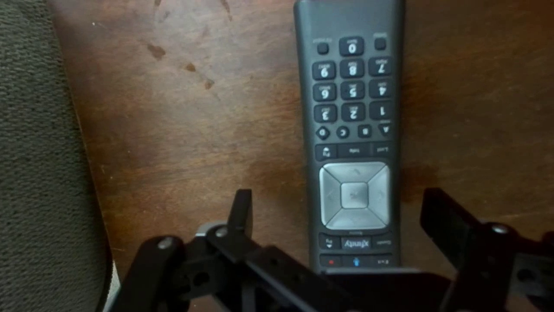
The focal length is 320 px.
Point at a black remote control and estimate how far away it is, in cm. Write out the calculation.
Position in the image: (349, 29)
Endpoints: (304, 136), (399, 136)
Size in the image = 399 − 304 = 95 px
Physical size ≈ 4.6 cm
Depth = focal length × physical size ÷ size in the image = 320 × 4.6 ÷ 95 = 15.5 cm
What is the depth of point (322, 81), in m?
0.15
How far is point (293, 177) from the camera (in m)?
0.19
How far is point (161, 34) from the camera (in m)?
0.18
